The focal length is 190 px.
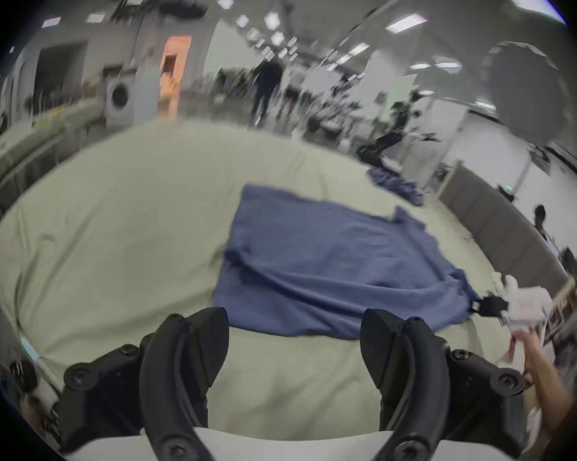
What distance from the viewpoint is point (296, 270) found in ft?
0.922

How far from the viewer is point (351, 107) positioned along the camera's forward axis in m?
3.307

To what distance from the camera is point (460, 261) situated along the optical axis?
535 millimetres

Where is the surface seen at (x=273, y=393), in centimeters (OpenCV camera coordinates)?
(-1.8, 17.4, 15.3)

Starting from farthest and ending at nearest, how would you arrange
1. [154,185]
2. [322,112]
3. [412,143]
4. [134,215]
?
[322,112] > [412,143] > [154,185] > [134,215]

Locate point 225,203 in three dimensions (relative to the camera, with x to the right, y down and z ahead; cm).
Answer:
(-12.3, -5.3, 35.7)

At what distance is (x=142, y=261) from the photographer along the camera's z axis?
0.209 meters

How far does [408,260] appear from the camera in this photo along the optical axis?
39.5cm

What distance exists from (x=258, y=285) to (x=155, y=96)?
3.070 metres

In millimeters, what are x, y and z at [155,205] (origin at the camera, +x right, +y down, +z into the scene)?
(-244, -45, 292)

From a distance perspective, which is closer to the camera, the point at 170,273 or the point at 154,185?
the point at 170,273

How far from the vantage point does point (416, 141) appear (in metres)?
2.717

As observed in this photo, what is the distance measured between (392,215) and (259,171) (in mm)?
456

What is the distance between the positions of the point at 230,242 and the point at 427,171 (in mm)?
3249

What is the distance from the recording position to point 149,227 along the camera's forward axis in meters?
0.253

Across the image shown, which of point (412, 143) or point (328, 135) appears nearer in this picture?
point (412, 143)

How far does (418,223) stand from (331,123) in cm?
375.8

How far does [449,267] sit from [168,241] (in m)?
0.722

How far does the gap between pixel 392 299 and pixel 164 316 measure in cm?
34.6

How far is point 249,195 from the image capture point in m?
0.388

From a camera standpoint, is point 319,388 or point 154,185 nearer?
point 319,388

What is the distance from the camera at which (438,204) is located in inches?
40.35

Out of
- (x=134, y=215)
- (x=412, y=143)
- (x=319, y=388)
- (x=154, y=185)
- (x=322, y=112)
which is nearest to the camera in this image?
(x=319, y=388)
